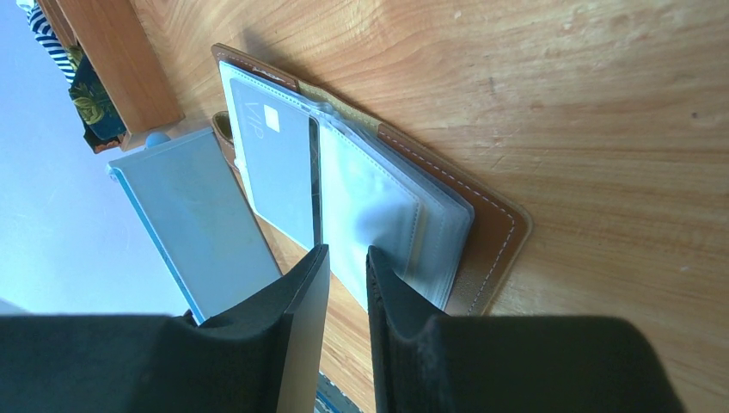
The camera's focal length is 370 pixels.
> Please say distance from gripper finger tip until the card holder at (x=502, y=221).
approx. 0.067 metres
